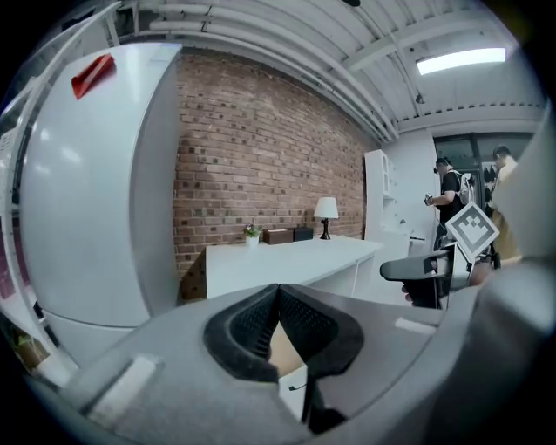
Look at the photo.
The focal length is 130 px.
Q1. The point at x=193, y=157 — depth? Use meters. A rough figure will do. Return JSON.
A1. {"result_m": 0.73}

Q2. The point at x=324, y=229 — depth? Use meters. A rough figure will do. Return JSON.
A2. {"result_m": 1.15}

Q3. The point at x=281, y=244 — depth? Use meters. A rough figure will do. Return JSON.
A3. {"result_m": 0.93}

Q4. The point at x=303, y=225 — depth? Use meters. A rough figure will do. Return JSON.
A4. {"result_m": 1.23}

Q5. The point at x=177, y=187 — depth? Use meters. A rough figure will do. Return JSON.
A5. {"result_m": 0.70}

